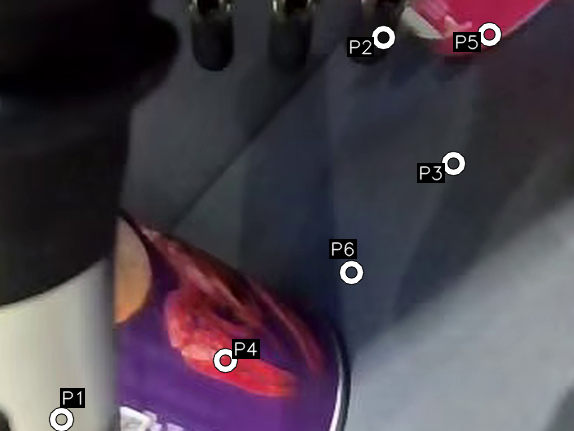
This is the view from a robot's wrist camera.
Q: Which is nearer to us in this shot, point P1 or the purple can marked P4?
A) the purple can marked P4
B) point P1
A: B)
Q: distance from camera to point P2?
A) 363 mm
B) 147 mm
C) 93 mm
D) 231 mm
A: B)
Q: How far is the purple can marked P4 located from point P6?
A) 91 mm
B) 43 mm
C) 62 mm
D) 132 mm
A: C)
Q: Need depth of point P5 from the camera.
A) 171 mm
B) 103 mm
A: A)
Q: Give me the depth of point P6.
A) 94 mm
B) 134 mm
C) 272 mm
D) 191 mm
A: D)
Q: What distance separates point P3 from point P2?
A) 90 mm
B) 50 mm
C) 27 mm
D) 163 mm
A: B)
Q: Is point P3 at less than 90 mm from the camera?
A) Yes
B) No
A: B)
